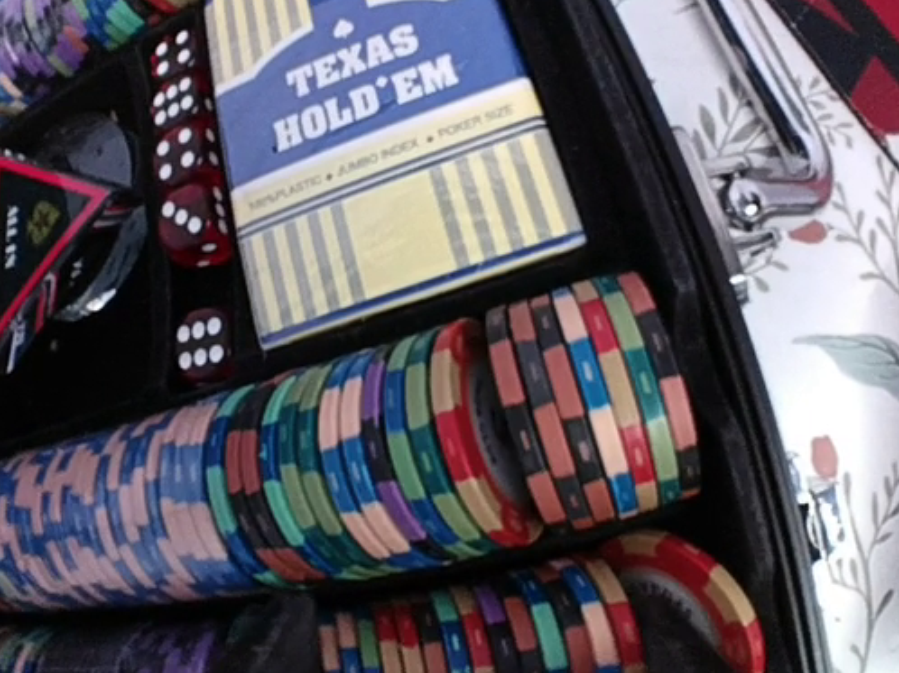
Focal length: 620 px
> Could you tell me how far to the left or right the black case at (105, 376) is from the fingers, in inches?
3.7 in left or so.
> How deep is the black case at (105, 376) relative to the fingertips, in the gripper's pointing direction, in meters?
About 0.056 m along the axis.
